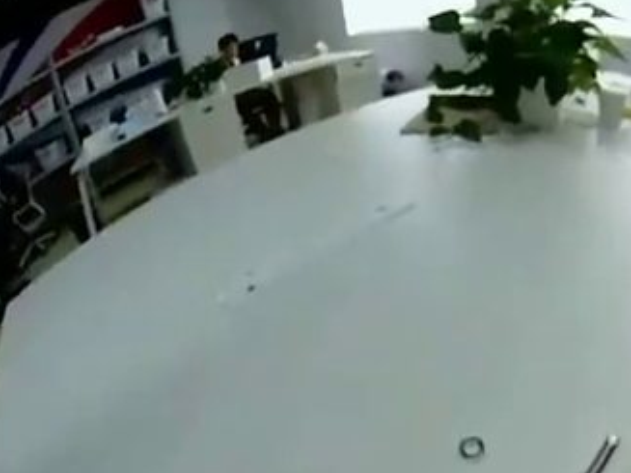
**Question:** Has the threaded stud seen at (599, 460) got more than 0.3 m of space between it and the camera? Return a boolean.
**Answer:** false

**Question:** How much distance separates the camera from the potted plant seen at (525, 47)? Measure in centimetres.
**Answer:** 67.0

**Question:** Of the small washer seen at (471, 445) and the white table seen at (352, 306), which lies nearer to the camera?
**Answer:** small washer

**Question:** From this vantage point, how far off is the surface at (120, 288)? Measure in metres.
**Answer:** 0.631

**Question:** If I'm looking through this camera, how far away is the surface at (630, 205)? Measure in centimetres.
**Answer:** 46.5

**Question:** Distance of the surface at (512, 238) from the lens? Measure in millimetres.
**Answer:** 456

